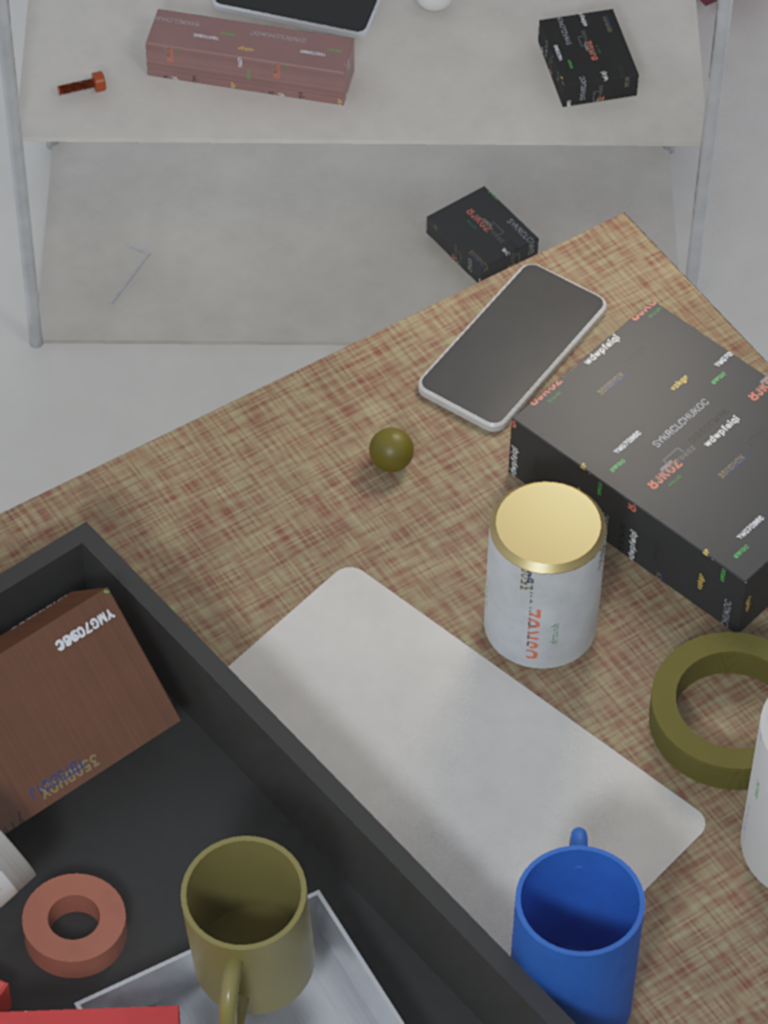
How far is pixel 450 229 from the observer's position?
11.161 feet

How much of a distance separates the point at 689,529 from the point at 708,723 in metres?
0.128

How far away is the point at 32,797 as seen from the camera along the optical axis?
2089mm

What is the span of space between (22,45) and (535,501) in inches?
62.48

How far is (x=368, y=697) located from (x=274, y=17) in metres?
1.168

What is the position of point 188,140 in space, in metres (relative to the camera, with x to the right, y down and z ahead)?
(-0.179, -0.340, 3.124)

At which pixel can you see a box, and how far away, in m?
(664,457), 2.261 m

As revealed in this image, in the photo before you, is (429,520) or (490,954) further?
(429,520)

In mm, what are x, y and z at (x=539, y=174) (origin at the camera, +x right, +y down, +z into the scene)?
(159, -344, 3486)

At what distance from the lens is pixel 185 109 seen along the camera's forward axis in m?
3.146

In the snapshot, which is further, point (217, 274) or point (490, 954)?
point (217, 274)

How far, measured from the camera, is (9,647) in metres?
2.090

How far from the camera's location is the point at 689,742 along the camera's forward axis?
215.9 centimetres

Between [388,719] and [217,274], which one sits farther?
[217,274]

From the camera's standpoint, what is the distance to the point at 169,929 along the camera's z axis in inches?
82.41

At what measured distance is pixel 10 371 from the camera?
10.890 ft

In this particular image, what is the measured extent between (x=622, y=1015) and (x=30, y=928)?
361 millimetres

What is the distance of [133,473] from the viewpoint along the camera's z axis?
2322mm

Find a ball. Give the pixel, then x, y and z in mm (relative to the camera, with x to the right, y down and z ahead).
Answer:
[391, 449], at (5, -42, 2302)
